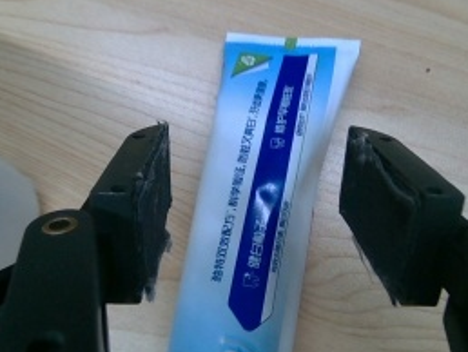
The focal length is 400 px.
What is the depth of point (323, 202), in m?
0.16
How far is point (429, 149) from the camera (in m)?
0.17
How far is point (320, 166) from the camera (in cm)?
14.8
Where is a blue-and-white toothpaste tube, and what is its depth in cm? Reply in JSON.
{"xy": [287, 75], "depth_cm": 16.0}
